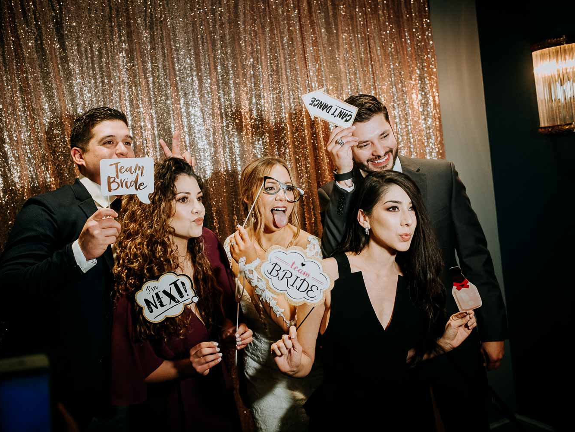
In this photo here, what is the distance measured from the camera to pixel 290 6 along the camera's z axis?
8.06 feet

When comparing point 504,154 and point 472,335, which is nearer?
point 472,335

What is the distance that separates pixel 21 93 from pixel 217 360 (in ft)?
4.46

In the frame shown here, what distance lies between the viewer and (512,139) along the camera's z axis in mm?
2818

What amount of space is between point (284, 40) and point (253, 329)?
1420 millimetres

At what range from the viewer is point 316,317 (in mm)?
1656

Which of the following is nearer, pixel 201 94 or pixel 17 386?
pixel 17 386

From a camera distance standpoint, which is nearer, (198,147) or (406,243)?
(406,243)

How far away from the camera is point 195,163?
2.26 metres

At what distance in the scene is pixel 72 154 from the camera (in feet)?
5.77

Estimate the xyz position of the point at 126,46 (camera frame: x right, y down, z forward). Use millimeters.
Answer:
(-720, -755, 2148)

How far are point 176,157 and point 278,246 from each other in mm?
502

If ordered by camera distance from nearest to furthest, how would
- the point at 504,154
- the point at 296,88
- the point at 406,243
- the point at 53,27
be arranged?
the point at 406,243, the point at 53,27, the point at 296,88, the point at 504,154

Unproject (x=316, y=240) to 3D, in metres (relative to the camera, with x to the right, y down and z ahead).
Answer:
(0.12, 0.10, 2.01)

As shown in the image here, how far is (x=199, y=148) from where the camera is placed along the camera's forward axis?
2.26 metres

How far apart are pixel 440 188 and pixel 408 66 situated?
3.42ft

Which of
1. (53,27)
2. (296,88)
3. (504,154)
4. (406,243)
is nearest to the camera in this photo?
(406,243)

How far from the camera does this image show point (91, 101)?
6.80 ft

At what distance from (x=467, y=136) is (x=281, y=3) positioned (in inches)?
52.8

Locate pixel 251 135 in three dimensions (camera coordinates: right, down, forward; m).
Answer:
(-0.17, -0.39, 2.35)

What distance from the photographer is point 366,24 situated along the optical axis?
2.65 m

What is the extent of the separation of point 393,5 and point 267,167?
148cm

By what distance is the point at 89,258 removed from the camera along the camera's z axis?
1.51 meters
